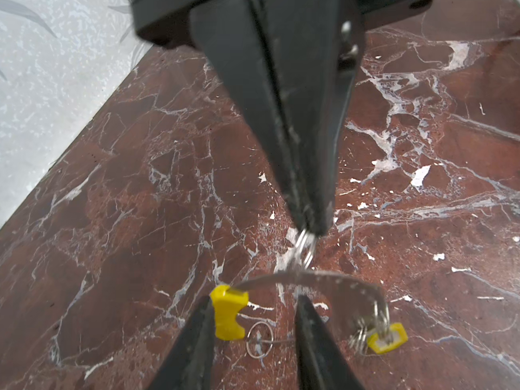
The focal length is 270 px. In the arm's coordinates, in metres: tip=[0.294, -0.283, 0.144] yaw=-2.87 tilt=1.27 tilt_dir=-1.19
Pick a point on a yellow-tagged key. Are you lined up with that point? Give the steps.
Yellow-tagged key: at (387, 338)
Spot straight below the gripper: (314, 378)
Error right in the image: about 0.054 m
Error up in the image: about 0.018 m
Image right, in the arm's axes = (cos(yaw), sin(yaw)) = (cos(-2.87), sin(-2.87)) = (-0.963, -0.268)
Image up, in the arm's axes = (-sin(yaw), cos(yaw)) = (0.268, -0.963)
Move = error right * image right + error up * image up = 0.054 * (-0.963, -0.268) + 0.018 * (0.268, -0.963) = (-0.047, -0.032) m
Target = tip + move = (0.294, -0.283) + (-0.047, -0.032) = (0.247, -0.315) m
Distance to move = sqrt((-0.047)^2 + (-0.032)^2) = 0.057 m
Lined up (within 0.02 m)? 0.057 >= 0.02, so no
